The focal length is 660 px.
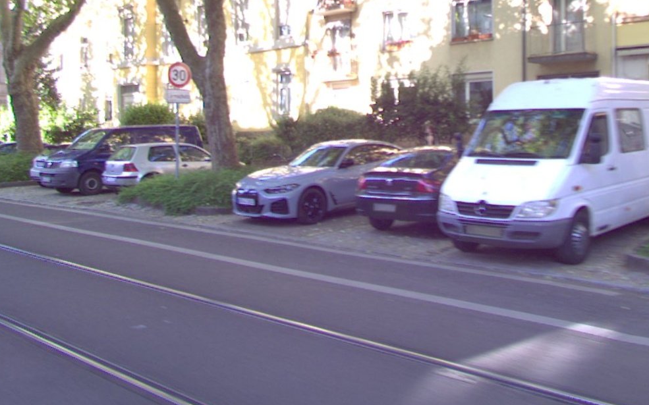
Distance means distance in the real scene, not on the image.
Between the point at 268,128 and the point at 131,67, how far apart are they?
1165cm

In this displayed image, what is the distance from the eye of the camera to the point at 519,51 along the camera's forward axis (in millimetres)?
21902

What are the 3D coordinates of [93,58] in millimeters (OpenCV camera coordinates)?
(-14918, -9143, 43433)

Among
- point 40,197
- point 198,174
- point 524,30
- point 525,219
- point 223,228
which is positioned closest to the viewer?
point 525,219

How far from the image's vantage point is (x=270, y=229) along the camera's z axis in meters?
12.3

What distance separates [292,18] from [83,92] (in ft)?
67.0

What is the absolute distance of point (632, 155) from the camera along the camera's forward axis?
30.3ft

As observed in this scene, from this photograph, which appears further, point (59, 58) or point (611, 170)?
point (59, 58)

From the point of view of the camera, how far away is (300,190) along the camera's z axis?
476 inches

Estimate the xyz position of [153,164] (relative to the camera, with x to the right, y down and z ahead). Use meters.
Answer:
(-4.50, -1.00, 17.97)

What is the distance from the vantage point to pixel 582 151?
323 inches

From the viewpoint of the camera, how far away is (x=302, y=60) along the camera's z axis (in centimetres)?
2957

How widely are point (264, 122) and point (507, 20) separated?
13.6 meters

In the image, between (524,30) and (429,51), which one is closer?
(524,30)

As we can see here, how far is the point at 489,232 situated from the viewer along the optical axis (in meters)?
8.18

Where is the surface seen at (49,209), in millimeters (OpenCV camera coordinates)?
(-6705, 130, 16941)

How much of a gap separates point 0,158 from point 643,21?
72.8 feet

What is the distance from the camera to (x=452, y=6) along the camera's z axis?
2380 cm

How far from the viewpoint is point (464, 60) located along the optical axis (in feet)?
77.2

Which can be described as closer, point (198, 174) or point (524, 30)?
point (198, 174)

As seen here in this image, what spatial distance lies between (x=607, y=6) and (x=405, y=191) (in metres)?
13.3

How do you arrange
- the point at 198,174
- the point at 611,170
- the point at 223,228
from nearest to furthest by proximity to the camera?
the point at 611,170, the point at 223,228, the point at 198,174

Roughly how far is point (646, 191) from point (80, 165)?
49.6 ft
